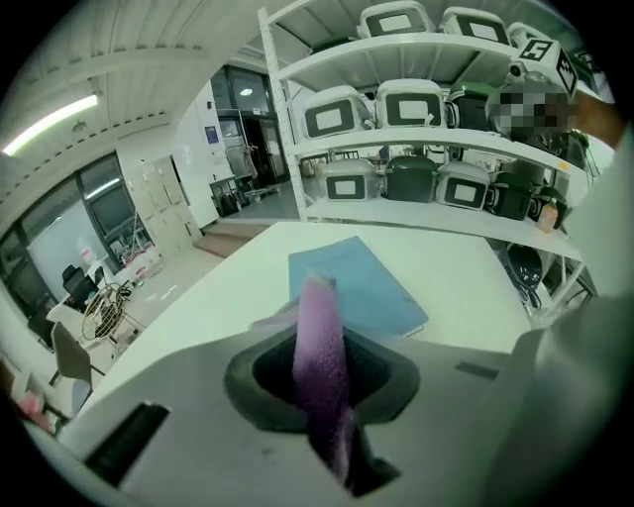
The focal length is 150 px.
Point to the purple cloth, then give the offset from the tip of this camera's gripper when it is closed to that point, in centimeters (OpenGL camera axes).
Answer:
(318,298), offset (-0.7, 2.1, 1.3)

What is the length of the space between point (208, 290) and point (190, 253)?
286.8 centimetres

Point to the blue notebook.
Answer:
[362, 288]

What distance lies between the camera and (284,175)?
4944mm

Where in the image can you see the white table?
(466,288)

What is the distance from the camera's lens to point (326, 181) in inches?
34.21

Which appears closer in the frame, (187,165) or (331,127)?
(331,127)

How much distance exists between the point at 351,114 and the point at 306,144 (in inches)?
10.03

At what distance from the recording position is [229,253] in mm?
1833

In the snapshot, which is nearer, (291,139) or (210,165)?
(291,139)

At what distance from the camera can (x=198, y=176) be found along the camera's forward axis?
2.41 metres

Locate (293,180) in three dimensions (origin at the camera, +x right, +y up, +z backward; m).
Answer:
(-0.134, 0.404, -0.809)

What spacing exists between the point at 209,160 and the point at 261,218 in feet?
7.45

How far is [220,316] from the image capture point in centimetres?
20.4

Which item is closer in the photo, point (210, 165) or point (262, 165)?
point (210, 165)

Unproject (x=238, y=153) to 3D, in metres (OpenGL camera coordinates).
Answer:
(-2.182, 2.691, -3.436)

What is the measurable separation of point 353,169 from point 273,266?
2.441ft

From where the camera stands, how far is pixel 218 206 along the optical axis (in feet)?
9.09

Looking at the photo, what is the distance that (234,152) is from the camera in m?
3.32

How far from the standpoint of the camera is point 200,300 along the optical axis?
238 millimetres
